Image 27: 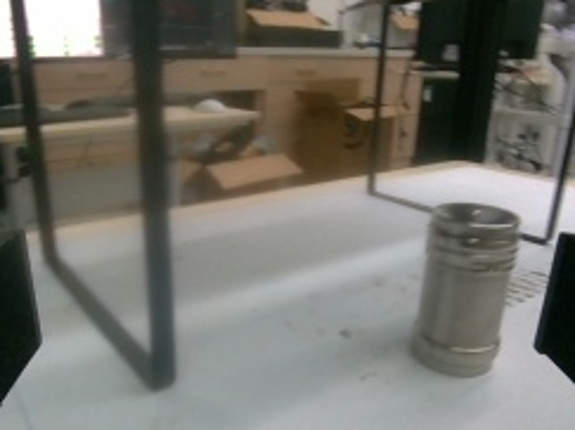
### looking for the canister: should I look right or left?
right

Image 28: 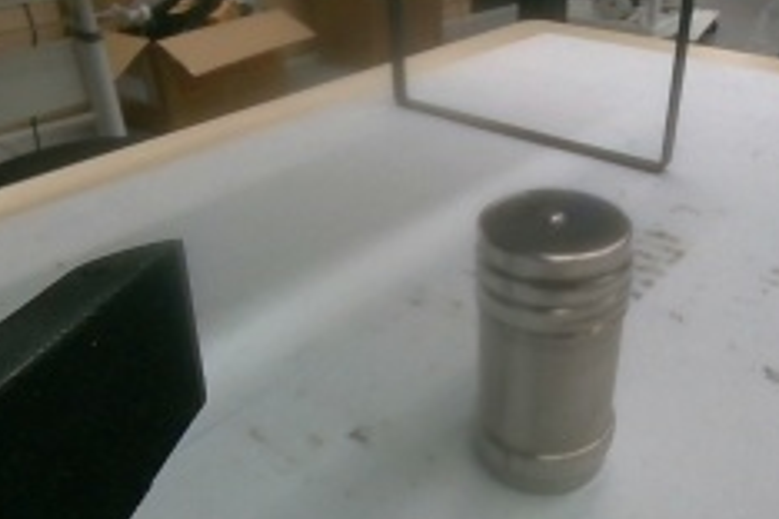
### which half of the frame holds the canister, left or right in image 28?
right

